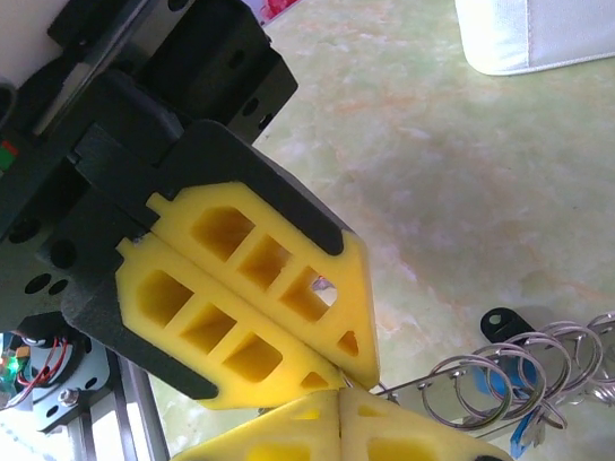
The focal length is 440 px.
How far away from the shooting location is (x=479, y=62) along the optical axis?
13.57 inches

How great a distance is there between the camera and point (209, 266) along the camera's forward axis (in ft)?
0.306

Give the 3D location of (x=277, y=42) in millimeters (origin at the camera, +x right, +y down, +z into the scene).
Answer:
(-34, -217, 512)

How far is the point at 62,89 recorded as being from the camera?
95 millimetres

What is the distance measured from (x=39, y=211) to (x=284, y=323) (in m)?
0.058

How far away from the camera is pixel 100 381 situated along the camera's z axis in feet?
1.065

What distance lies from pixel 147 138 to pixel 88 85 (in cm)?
1.7

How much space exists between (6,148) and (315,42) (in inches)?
17.08

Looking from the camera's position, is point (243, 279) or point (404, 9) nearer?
point (243, 279)

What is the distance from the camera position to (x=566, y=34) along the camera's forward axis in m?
0.295

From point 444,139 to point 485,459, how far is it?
11.66 inches

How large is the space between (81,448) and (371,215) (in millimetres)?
262

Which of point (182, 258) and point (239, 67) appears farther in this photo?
point (239, 67)

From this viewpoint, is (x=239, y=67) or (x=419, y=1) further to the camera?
(x=419, y=1)

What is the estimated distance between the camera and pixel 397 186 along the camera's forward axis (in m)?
0.322

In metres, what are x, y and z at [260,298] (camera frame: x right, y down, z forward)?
(-0.010, 0.015, 0.095)

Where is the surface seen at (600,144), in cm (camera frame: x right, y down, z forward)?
(18.9, -5.6, 27.2)

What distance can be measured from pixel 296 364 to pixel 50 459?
312mm

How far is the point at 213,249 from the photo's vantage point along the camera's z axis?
9.4 cm

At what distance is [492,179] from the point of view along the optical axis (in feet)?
0.957

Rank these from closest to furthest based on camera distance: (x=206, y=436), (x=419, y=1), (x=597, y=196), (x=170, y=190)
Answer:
(x=170, y=190), (x=597, y=196), (x=206, y=436), (x=419, y=1)

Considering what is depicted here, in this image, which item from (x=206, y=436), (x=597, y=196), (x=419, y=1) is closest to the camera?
(x=597, y=196)

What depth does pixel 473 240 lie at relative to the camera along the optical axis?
273mm
